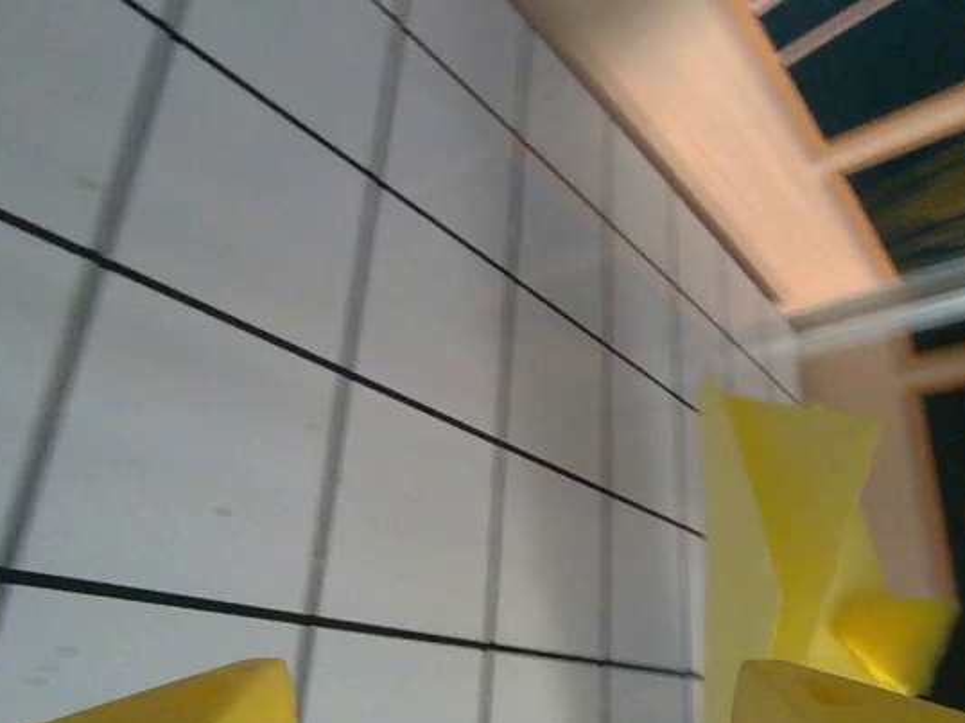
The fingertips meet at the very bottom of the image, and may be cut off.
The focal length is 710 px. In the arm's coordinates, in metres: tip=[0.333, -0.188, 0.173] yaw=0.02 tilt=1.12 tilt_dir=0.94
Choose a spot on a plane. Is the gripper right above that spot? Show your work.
Plane: at (773, 521)
Spot straight below the gripper: (36, 685)
Error right in the image ≈ 0.171 m
Error up in the image ≈ 0.056 m
Image right, in the arm's axes = (cos(yaw), sin(yaw)) = (cos(0.02), sin(0.02)) = (1.000, 0.020)
Image up, in the arm's axes = (-sin(yaw), cos(yaw)) = (-0.020, 1.000)
Move = error right · image right + error up · image up = 0.171 · (1.000, 0.020) + 0.056 · (-0.020, 1.000) = (0.170, 0.059) m
New position = tip + move = (0.333, -0.188) + (0.170, 0.059) = (0.503, -0.129) m
Length of the move = √(0.170² + 0.059²) = 0.180 m
Lined up (within 0.02 m)? 0.180 ≥ 0.02, so no
